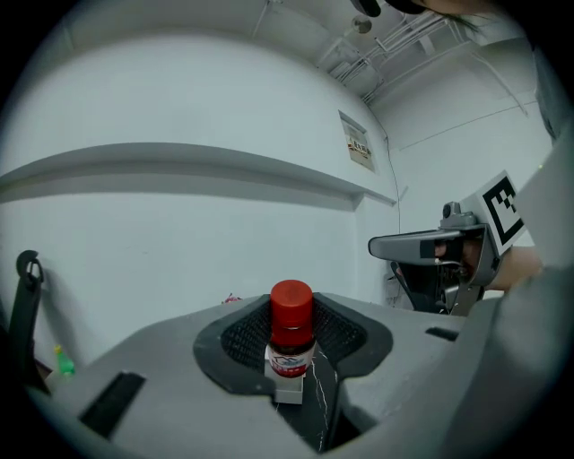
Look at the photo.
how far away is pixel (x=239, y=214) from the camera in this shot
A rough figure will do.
64 cm
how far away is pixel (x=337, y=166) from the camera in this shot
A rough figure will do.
80 cm
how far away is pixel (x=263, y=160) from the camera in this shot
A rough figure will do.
60 cm
